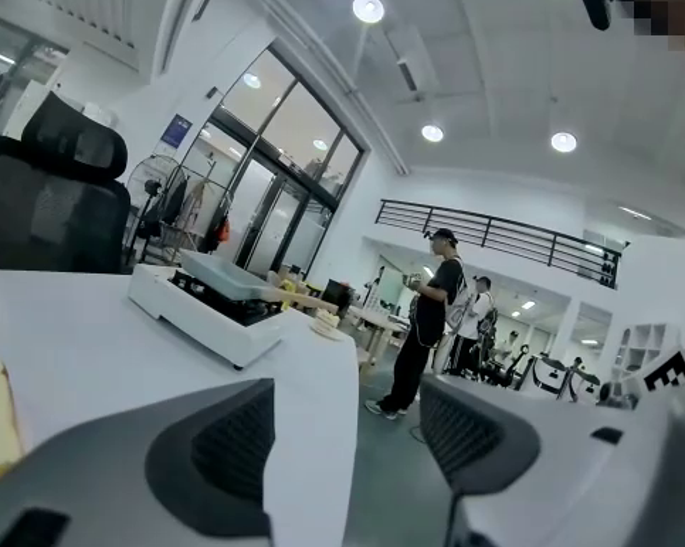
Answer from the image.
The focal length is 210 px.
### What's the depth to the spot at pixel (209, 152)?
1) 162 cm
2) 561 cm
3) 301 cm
3)

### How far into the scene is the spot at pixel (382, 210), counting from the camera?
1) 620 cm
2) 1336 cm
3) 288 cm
1)

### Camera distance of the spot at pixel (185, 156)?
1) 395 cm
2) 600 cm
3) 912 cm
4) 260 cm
4)

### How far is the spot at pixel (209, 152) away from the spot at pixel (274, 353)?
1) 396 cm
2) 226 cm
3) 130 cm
1)

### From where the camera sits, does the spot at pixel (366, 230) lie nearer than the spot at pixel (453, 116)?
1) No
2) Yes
1)

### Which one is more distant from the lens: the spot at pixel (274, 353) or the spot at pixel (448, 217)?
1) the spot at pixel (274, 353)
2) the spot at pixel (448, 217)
2)

